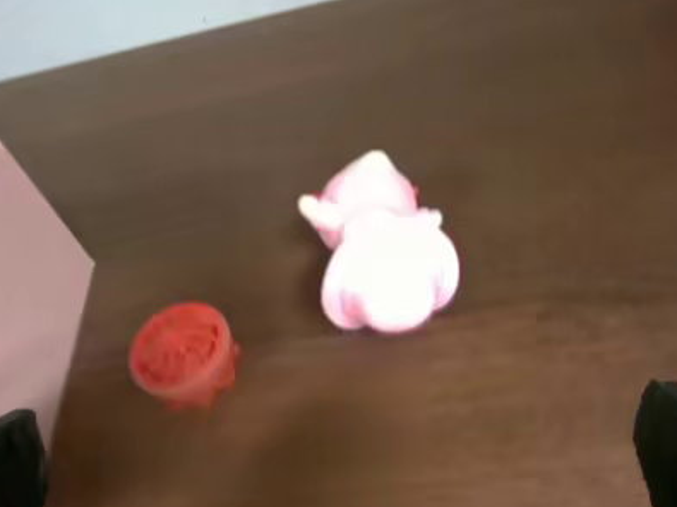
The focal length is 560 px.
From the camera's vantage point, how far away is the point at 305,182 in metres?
0.377

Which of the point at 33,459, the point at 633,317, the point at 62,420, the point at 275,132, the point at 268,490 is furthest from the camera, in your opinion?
the point at 275,132

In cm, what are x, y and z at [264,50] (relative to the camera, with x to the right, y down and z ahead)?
(-7.0, -19.3, 51.7)

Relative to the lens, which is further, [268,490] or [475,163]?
[475,163]

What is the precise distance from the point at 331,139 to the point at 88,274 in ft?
0.630

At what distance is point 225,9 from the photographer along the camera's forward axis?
0.566 meters

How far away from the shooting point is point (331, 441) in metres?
0.255

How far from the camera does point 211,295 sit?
0.327m

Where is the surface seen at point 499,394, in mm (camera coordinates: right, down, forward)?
(72, 63, 254)

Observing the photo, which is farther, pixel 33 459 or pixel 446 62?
pixel 446 62

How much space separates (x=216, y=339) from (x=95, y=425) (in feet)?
0.264

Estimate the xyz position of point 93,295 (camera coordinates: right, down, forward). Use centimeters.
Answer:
(-15.5, 2.6, 34.5)

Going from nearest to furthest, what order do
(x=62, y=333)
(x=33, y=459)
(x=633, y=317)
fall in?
(x=33, y=459) < (x=633, y=317) < (x=62, y=333)

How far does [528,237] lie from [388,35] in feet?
0.869

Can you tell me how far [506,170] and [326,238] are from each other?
0.130m

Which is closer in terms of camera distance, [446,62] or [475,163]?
[475,163]

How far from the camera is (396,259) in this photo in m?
0.250

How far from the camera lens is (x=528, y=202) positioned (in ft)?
1.072

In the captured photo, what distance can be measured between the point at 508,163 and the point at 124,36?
1.459 ft

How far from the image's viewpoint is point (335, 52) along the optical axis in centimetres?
48.8

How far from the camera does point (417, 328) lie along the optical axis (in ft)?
0.936

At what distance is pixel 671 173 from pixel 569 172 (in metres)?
0.053

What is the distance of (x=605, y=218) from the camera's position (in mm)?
308
